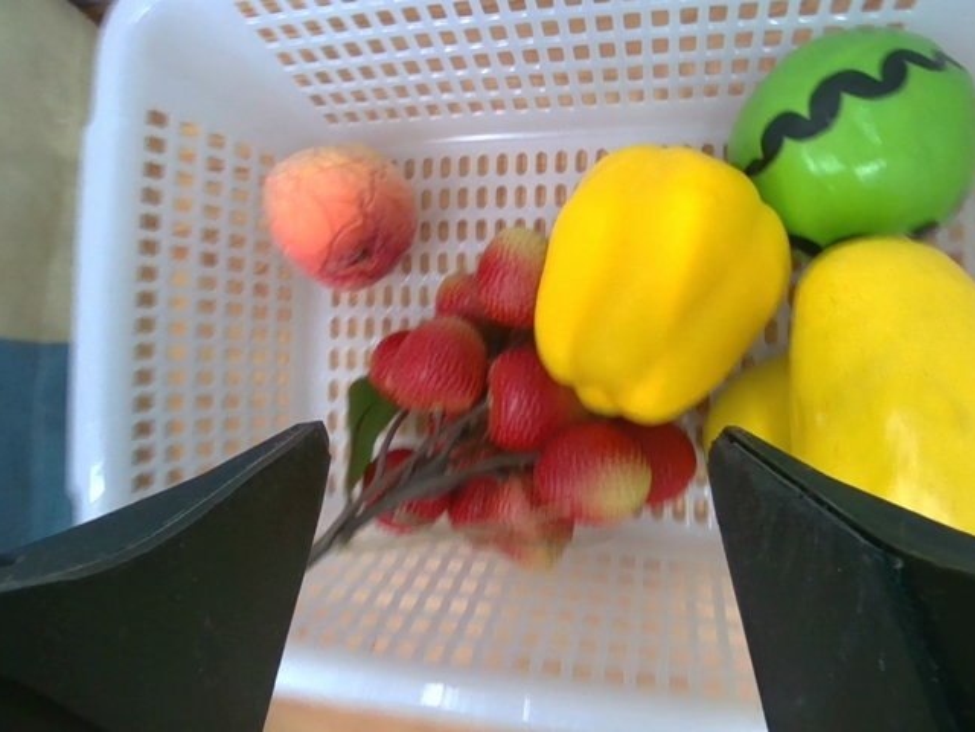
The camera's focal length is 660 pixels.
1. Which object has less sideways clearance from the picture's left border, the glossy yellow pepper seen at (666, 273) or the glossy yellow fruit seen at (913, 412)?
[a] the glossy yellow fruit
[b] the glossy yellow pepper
[b]
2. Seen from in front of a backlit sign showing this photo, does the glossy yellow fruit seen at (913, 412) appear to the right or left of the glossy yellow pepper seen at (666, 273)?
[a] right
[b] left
[a]
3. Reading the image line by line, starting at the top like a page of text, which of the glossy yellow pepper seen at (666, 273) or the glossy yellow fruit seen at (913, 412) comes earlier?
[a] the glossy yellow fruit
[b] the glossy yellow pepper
[b]
